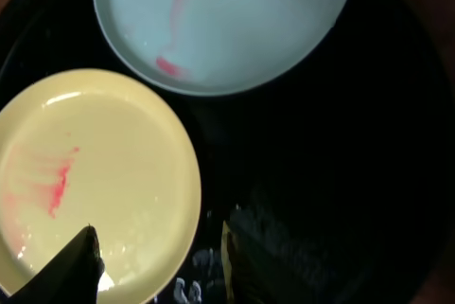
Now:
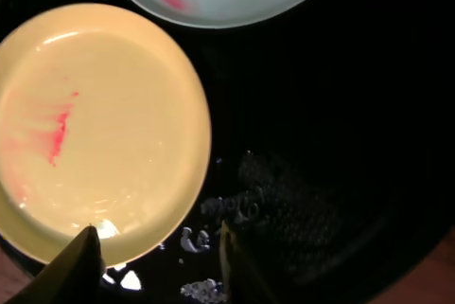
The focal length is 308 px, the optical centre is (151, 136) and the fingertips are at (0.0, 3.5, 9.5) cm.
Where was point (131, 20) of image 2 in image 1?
[128, 84]
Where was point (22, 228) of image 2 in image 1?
[19, 279]
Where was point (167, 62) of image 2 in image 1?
[161, 123]
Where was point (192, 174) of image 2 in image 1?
[185, 227]
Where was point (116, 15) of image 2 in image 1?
[115, 79]
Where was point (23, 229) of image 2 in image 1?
[20, 280]
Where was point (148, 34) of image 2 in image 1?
[143, 97]
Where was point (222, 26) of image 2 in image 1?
[213, 93]
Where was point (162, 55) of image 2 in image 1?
[156, 116]
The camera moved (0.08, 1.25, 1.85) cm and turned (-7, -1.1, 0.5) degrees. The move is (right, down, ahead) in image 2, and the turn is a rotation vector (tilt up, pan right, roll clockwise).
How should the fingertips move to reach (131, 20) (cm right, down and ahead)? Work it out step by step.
Same point in image 1: (128, 84)
Lens distortion: small
Corrected for the turn = (128, 84) rotated by (7, 1.1, -0.5) degrees = (133, 45)
Disparity in y = 45 - 20 = 25 px
Pixels from centre = 45 - 136 = -91 px
Depth = (focal length * move down - pixels from centre * move ahead) / disparity = (308 * 1.25 - (-91) * 1.85) / 25 = (385 - (-168.35)) / 25 = 553.35 / 25 = 22.1 cm
Right of the camera = (x - centre x) * depth / focal length = (131 - 151) * 22.1 / 308 = -1.4 cm
Down from the camera = (y - centre y) * depth / focal length = (20 - 136) * 22.1 / 308 = -8.3 cm
From the fingertips = (right, down, depth) - fingertips = (-1.4, -8.3, 22.1) - (0.0, 3.5, 9.5) = (-1.4, -11.8, 12.6) cm
Between the fingers? no
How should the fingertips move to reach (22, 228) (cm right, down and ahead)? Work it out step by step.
Same point in image 1: (19, 279)
Lens distortion: small
Corrected for the turn = (19, 279) rotated by (7, 1.1, -0.5) degrees = (33, 236)
Disparity in x = 33 - 22 = 11 px
Pixels from centre = 33 - 151 = -118 px
Depth = (focal length * move right - pixels from centre * move ahead) / disparity = (308 * 0.08 - (-118) * 1.85) / 11 = (24.64 - (-218.3)) / 11 = 242.94 / 11 = 22.1 cm
Right of the camera = (x - centre x) * depth / focal length = (22 - 151) * 22.1 / 308 = -9.3 cm
Down from the camera = (y - centre y) * depth / focal length = (228 - 136) * 22.1 / 308 = 6.6 cm
From the fingertips = (right, down, depth) - fingertips = (-9.3, 6.6, 22.1) - (0.0, 3.5, 9.5) = (-9.3, 3.1, 12.6) cm
Between the fingers? no
